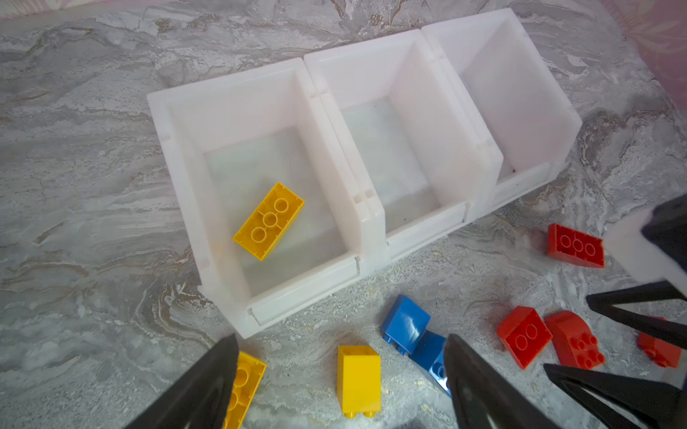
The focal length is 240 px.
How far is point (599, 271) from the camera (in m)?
0.30
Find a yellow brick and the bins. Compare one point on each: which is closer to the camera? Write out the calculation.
Yellow brick: pixel (269, 222), depth ≈ 22.4 cm
Bins: pixel (222, 79), depth ≈ 18.6 cm
Depths: 18.6 < 22.4
Answer: bins
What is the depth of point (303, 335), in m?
0.23
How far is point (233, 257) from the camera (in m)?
0.22
